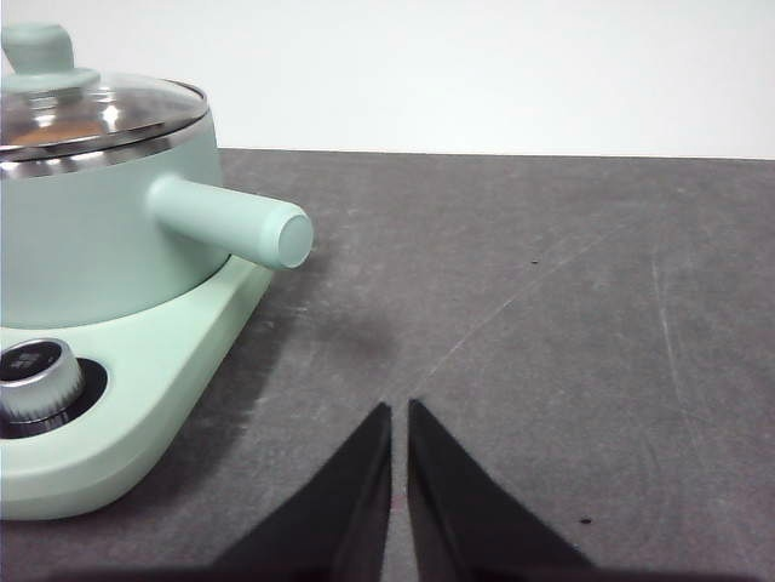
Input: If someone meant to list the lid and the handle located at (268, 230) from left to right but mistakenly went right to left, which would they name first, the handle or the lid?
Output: the handle
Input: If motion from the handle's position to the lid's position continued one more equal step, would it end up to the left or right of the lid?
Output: left
